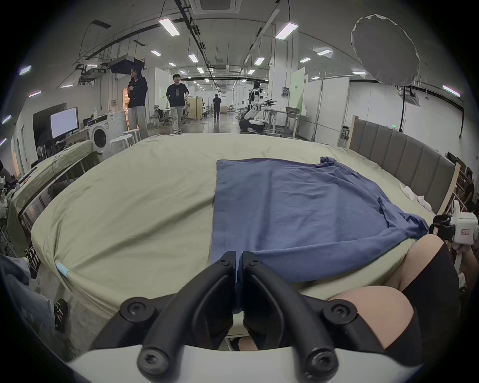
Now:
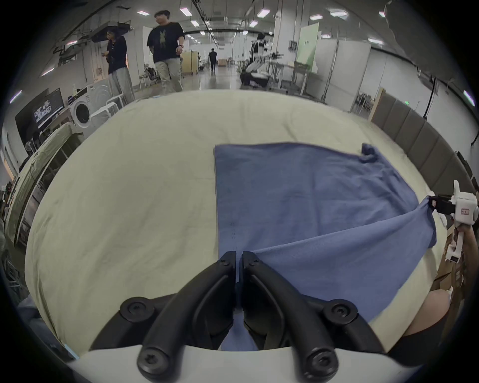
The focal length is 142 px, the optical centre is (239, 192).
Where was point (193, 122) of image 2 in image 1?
[205, 150]
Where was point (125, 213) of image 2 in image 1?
[167, 181]
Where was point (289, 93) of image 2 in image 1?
[282, 137]
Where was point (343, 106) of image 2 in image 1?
[329, 142]
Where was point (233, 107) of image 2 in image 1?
[230, 144]
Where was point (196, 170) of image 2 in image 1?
[208, 168]
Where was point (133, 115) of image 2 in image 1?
[158, 144]
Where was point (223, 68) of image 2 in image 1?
[225, 116]
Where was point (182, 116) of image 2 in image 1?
[197, 147]
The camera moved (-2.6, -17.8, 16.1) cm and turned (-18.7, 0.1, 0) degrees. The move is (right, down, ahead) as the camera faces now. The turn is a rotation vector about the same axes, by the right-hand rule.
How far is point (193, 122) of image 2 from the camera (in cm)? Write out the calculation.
In image 1: (205, 150)
Lens distortion: too large to triangulate
Depth by eye: about 36.3 cm
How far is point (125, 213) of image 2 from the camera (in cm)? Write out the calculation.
In image 1: (167, 181)
Lens distortion: too large to triangulate
Depth by eye: about 17.1 cm
